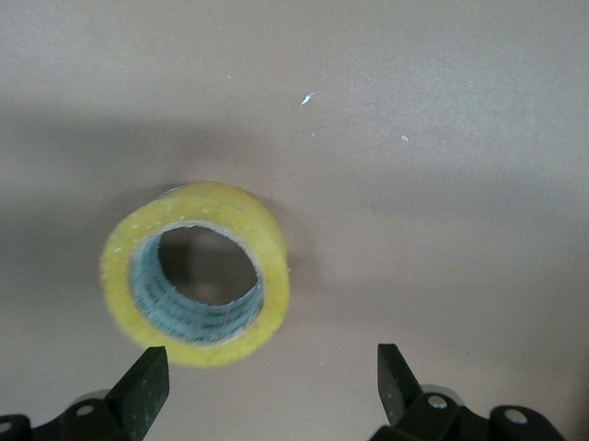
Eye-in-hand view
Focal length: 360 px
Seen from the camera, pixel (171, 28) lies at a depth of 22 centimetres.
The nearer to the camera, of pixel (205, 399) and pixel (513, 411), is pixel (513, 411).
The distance between the lens and pixel (386, 275) is 26 centimetres.
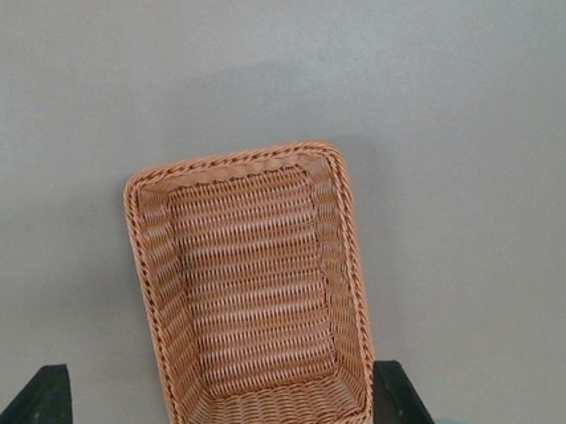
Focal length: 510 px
Seen from the camera, pixel (105, 62) lies at a depth of 58 centimetres.
The distance between the lens and pixel (259, 380) is 66 centimetres.
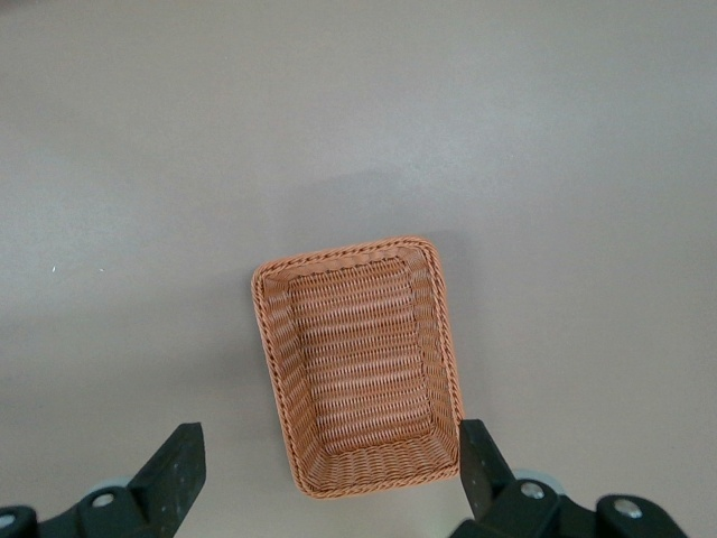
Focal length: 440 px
Seen from the camera, pixel (241, 228) lies at a depth of 61 centimetres.
The distance between the lens and pixel (428, 398) is 64 centimetres.
